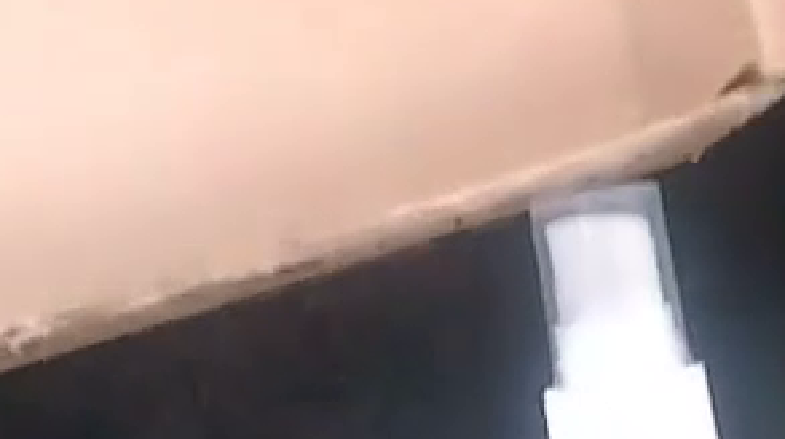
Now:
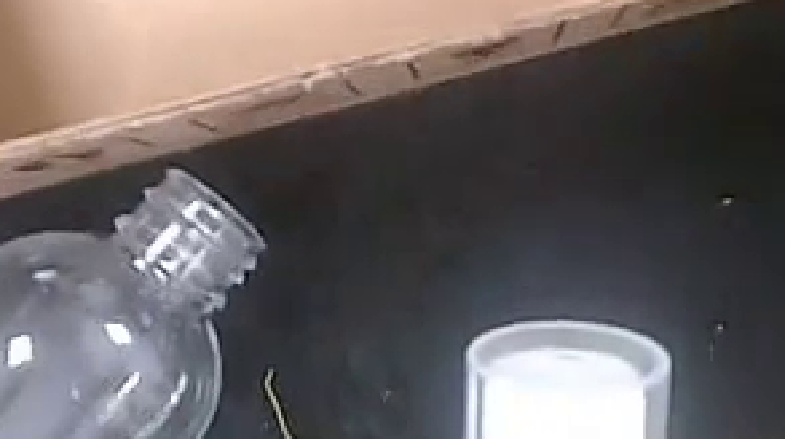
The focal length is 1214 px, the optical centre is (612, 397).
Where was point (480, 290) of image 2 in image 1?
out of view
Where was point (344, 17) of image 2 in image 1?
[131, 216]
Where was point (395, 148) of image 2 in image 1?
[202, 372]
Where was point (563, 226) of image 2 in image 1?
out of view
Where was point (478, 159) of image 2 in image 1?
[308, 379]
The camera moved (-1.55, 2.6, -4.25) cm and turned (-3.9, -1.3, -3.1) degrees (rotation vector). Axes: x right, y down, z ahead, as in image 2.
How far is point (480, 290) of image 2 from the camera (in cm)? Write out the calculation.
Same point in image 1: out of view, so can't triangulate
Estimated depth ≈ 22.1 cm
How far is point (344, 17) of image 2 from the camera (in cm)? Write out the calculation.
Same point in image 1: (131, 216)
Lens distortion: small
With the camera's turn undone = (131, 216) rotated by (3.9, 1.3, 3.1) degrees = (169, 107)
Disparity in x = 169 - 344 = -175 px
Pixels from centre = 169 - 612 = -443 px
Depth = (focal length · move right - pixels from centre · move ahead) / disparity = (1214 · (-1.55) - (-443) · (-4.25)) / (-175) = (-1881.7 - 1882.75) / (-175) = -3764.45 / (-175) = 21.5 cm
